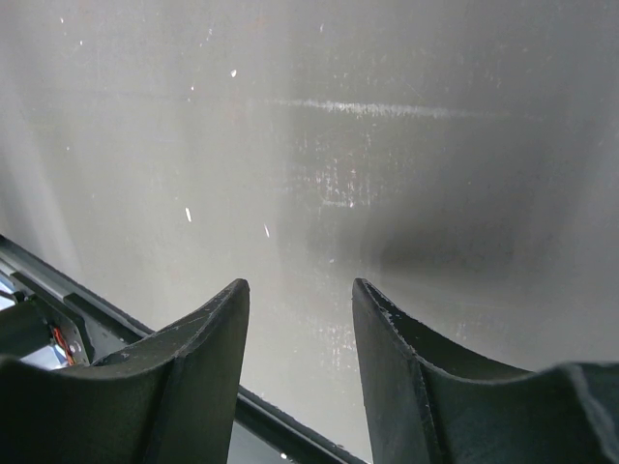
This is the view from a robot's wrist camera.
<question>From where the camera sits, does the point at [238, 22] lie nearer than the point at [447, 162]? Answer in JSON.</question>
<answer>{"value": false}</answer>
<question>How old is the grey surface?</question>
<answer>Can't tell from the photo.</answer>
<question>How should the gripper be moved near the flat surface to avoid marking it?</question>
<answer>Lower it slowly and don't drag the fingertips across the surface.</answer>
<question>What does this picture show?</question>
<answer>Two dark gripper fingers are held over a mostly empty, scuffed grey surface, with a dark edge and some equipment at the lower left.</answer>
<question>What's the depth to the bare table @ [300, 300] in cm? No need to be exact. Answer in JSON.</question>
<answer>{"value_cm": 19}</answer>
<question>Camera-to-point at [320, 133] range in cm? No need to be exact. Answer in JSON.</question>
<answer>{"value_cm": 15}</answer>
